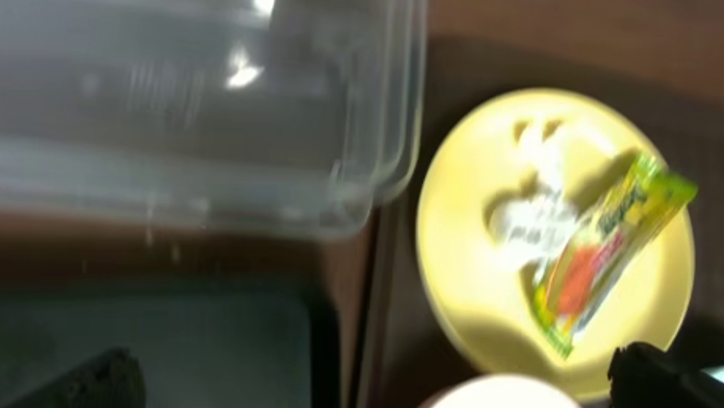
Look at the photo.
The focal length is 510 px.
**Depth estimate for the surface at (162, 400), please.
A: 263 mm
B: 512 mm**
A: 263 mm

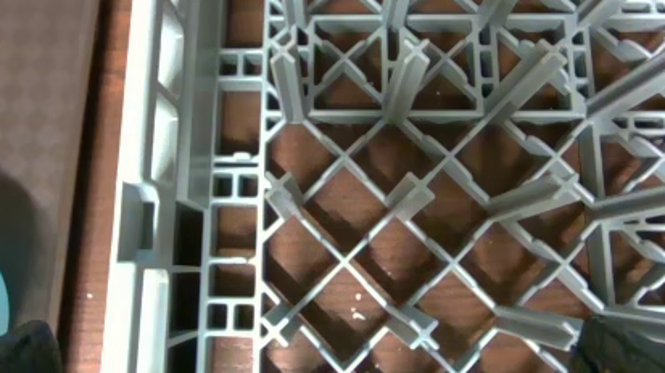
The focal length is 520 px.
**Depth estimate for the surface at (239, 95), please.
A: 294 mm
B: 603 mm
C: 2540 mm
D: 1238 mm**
A: 294 mm

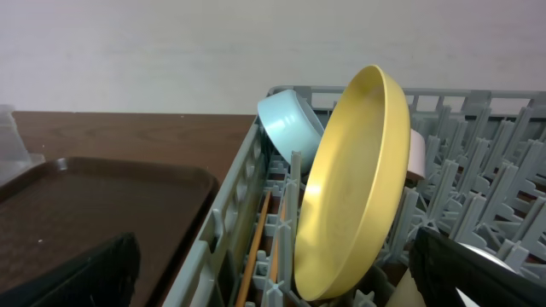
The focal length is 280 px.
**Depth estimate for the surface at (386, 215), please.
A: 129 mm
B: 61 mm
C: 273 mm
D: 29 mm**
A: 129 mm

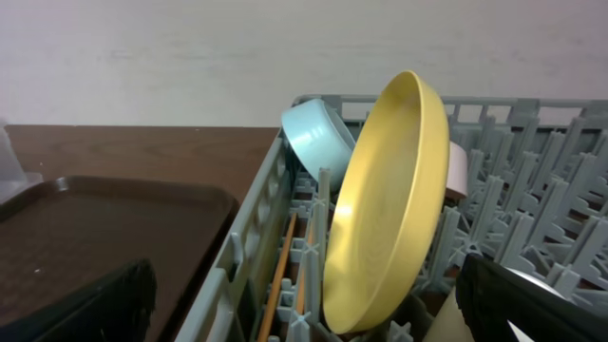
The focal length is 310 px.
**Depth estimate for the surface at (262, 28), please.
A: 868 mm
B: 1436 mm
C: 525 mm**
C: 525 mm

